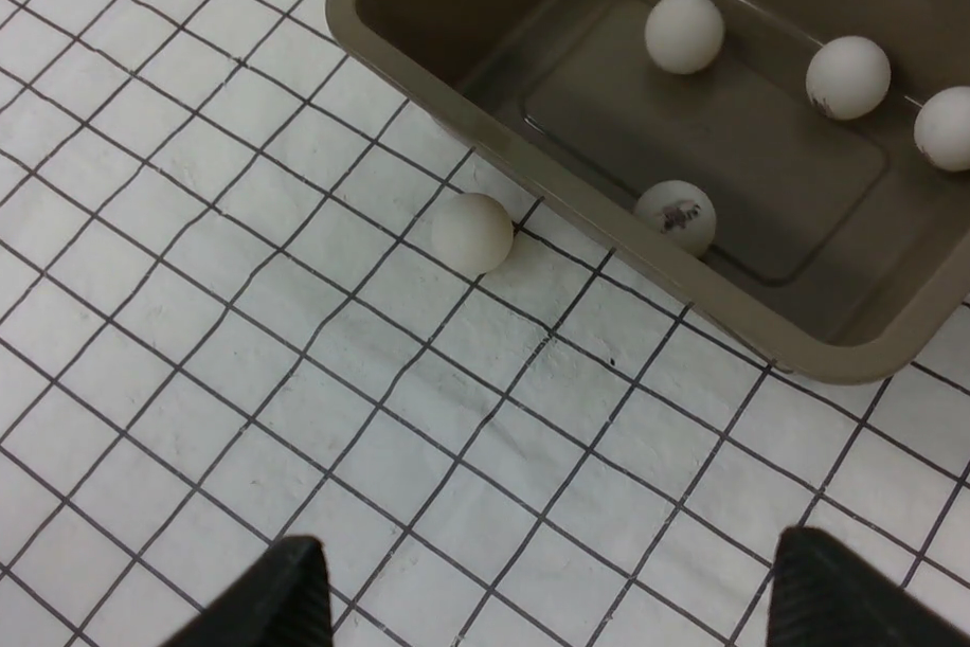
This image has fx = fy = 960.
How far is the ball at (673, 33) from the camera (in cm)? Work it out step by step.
Physical span ≈ 4.2 cm
Endpoints: (645, 33), (724, 33)
Span in pixels = 724 − 645 = 79 px
Distance = focal length × physical span / span in pixels = 960 × 4.2 / 79 = 51.0 cm
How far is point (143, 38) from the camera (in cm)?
54.7
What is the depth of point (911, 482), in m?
0.427
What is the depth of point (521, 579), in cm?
42.3
